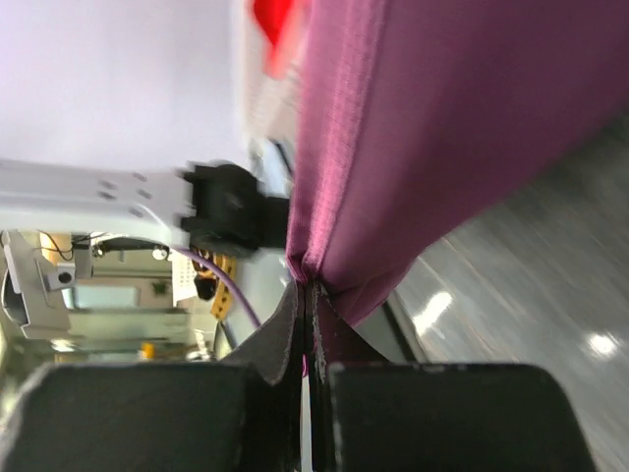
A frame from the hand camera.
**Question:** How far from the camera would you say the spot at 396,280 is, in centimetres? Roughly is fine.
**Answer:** 18 cm

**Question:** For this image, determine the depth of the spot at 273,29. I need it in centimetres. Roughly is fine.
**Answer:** 45 cm

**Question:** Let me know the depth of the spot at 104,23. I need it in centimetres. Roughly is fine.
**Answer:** 51 cm

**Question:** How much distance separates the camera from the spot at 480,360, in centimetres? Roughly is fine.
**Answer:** 23 cm

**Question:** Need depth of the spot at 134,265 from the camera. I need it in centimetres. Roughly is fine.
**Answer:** 453 cm

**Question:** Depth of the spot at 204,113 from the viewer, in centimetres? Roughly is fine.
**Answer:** 64 cm

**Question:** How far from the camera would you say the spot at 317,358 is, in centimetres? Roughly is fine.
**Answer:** 8 cm

